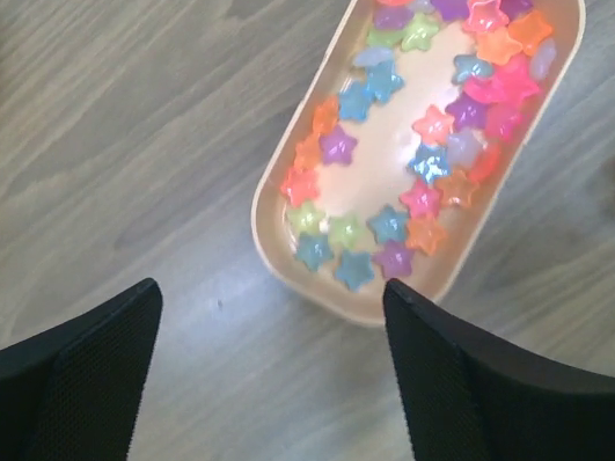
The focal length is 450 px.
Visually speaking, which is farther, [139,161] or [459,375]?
[139,161]

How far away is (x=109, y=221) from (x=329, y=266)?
14.1 centimetres

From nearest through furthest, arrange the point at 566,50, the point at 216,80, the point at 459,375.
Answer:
the point at 459,375 → the point at 566,50 → the point at 216,80

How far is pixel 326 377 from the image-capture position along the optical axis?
261 mm

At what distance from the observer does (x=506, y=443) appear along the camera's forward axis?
6.8cm

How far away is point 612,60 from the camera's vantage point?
0.789 ft

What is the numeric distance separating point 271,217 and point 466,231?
3.99 inches

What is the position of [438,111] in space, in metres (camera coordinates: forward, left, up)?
(0.244, -0.069, 0.063)

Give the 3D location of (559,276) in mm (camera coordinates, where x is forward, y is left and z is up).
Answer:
(244, -134, -24)

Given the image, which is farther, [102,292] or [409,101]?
[102,292]

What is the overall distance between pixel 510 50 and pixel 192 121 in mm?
179

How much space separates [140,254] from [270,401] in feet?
0.39

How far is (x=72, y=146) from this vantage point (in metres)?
0.28

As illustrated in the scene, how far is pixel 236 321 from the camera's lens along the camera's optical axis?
0.880ft

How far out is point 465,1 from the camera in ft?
0.79

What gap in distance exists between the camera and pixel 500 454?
0.229ft

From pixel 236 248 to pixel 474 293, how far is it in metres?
0.14

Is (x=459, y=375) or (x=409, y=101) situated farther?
(x=409, y=101)

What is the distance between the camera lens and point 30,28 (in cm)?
28.7

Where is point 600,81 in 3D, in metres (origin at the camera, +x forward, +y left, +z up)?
(0.241, -0.153, 0.078)

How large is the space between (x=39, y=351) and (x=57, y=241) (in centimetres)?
22.8

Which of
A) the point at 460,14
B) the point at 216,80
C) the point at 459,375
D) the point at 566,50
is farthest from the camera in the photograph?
the point at 216,80

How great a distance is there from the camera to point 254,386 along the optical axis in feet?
0.88
